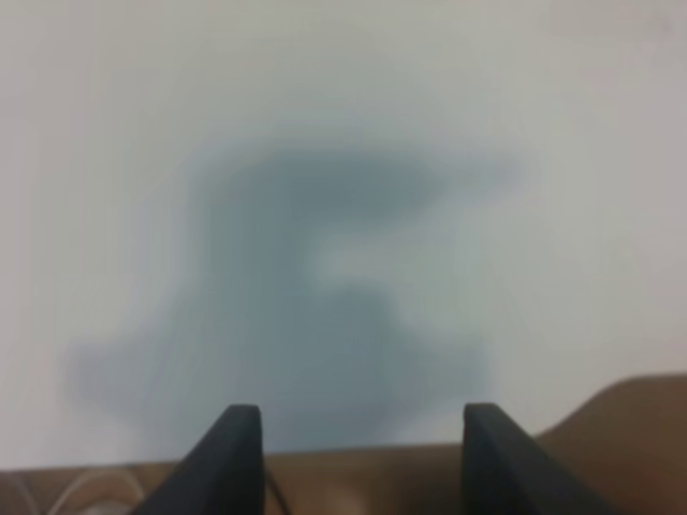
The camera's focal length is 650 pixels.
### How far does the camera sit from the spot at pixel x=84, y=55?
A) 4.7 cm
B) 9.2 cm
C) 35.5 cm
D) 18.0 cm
C)

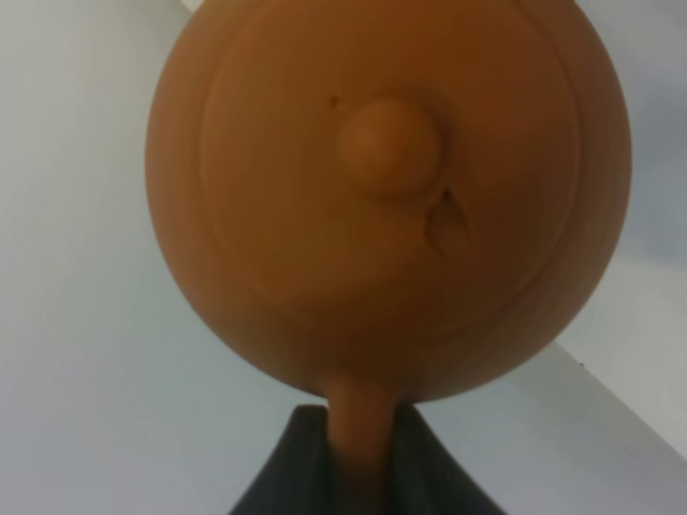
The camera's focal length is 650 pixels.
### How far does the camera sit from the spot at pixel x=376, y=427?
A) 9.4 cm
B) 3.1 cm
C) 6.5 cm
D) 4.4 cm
A)

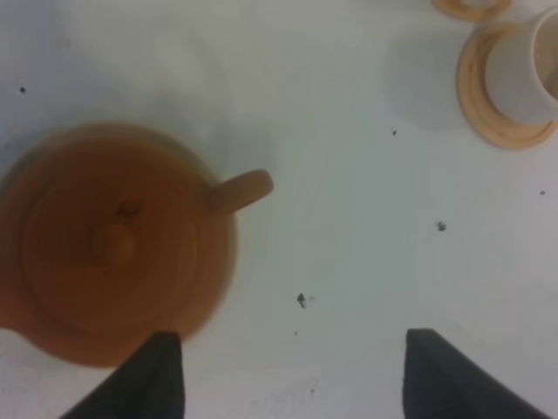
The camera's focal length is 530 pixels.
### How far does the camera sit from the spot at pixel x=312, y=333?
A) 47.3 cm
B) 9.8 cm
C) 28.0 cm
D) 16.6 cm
C)

